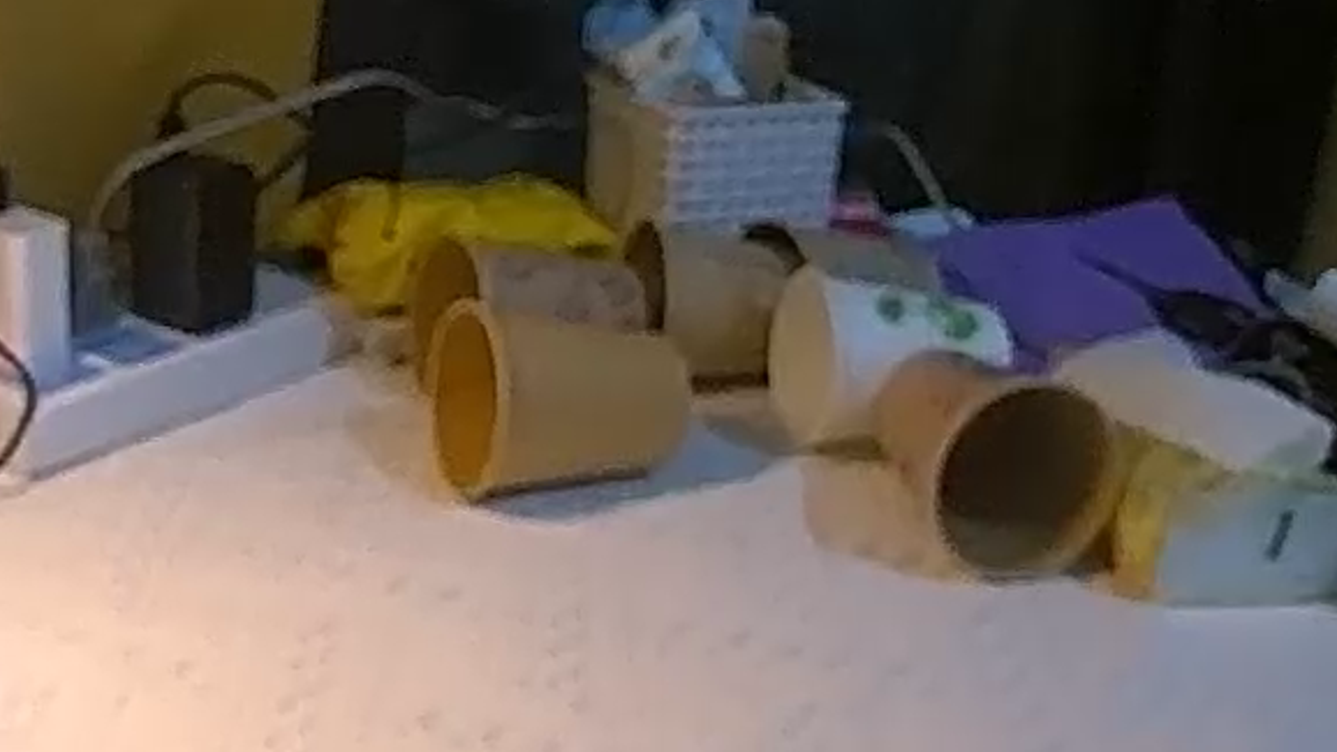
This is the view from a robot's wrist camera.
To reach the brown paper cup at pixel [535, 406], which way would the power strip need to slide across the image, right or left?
right
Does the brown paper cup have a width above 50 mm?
yes
